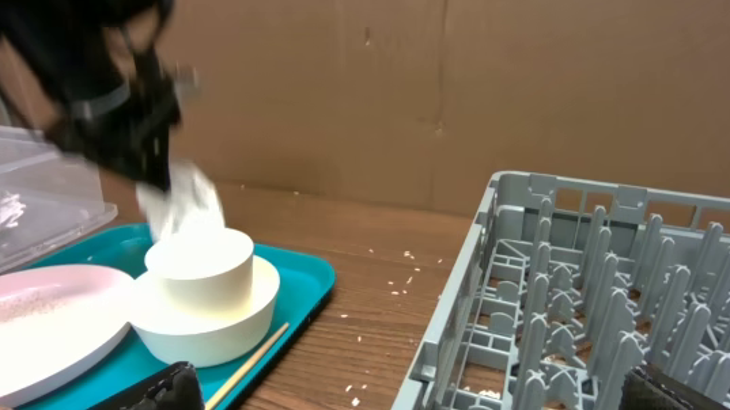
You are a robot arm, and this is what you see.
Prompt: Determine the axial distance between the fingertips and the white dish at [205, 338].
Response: 18.3 cm.

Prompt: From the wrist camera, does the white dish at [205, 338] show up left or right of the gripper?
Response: The white dish at [205, 338]? left.

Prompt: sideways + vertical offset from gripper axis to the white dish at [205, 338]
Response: You'd move 14.9 cm left and 13.5 cm down.

